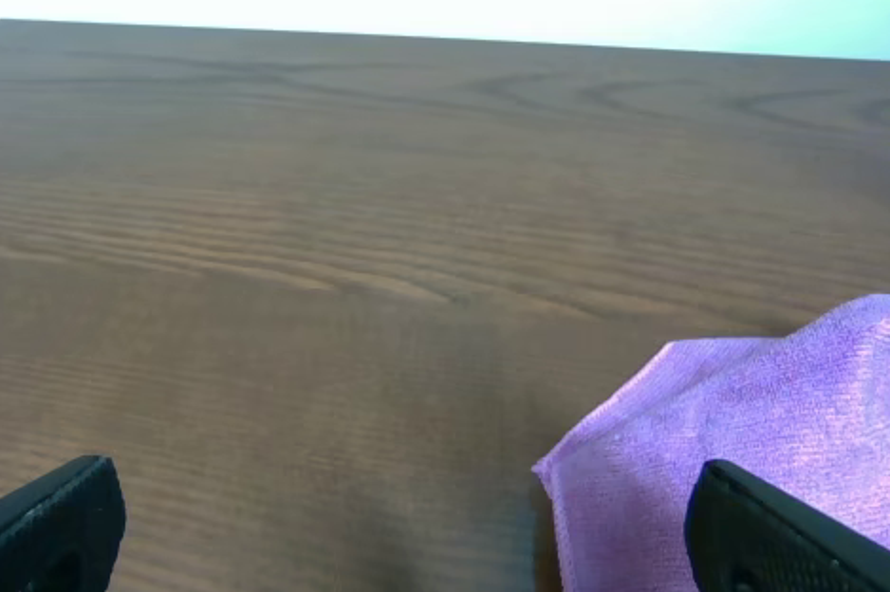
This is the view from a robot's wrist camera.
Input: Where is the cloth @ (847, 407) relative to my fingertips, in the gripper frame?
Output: right by 0.140 meters, down by 0.049 meters, forward by 0.082 meters
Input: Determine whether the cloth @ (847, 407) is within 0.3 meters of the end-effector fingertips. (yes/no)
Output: yes
